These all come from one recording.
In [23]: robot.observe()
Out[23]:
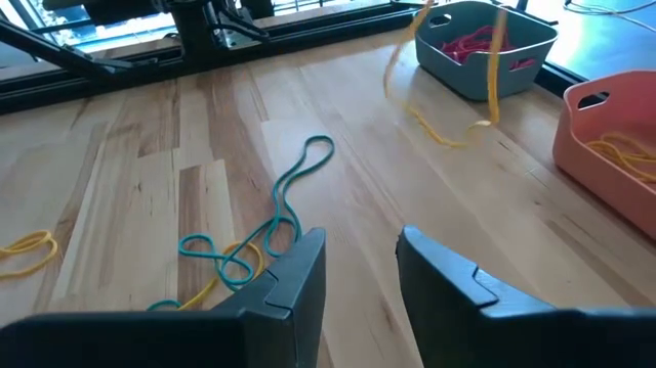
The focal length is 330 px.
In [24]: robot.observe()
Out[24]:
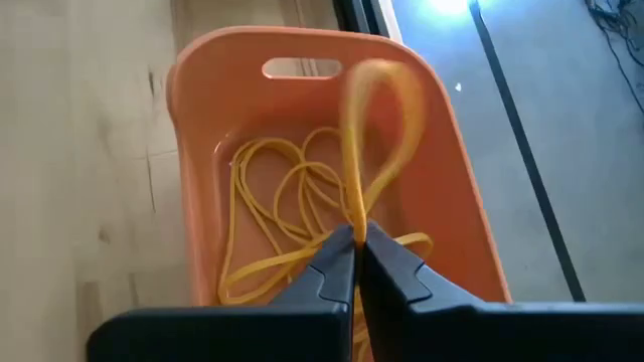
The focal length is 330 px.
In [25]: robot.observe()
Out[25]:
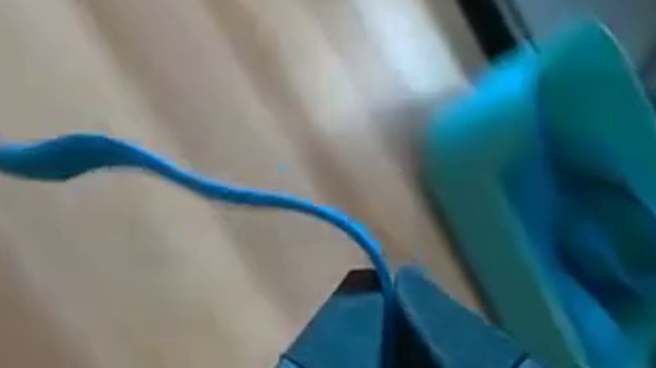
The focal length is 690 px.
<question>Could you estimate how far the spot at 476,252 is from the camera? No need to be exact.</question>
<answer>0.28 meters</answer>
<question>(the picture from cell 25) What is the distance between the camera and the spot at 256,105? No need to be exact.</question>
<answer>0.24 meters</answer>
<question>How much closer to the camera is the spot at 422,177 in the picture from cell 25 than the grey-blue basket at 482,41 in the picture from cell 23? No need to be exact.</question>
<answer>0.11 meters</answer>
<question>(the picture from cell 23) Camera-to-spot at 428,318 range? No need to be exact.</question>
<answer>0.08 meters</answer>
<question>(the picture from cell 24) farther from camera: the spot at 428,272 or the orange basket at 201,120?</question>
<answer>the orange basket at 201,120</answer>
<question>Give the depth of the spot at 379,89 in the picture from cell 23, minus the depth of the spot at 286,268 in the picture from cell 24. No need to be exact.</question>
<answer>0.26 meters</answer>
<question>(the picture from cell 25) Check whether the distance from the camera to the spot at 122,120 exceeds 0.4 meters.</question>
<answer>no</answer>
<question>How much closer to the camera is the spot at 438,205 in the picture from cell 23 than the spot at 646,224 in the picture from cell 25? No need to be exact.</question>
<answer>0.06 meters</answer>
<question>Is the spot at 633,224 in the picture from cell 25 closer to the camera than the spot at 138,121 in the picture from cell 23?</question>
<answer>yes</answer>
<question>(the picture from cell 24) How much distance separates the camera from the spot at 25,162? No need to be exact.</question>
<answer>0.13 meters</answer>
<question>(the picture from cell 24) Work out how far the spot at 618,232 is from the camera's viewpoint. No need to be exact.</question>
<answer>1.56 meters</answer>
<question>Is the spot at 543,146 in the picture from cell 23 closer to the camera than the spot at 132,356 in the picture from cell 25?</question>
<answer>no</answer>
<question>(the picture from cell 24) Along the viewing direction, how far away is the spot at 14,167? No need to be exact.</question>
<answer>0.13 meters</answer>
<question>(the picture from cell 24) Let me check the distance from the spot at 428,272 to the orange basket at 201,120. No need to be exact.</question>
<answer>0.10 meters</answer>
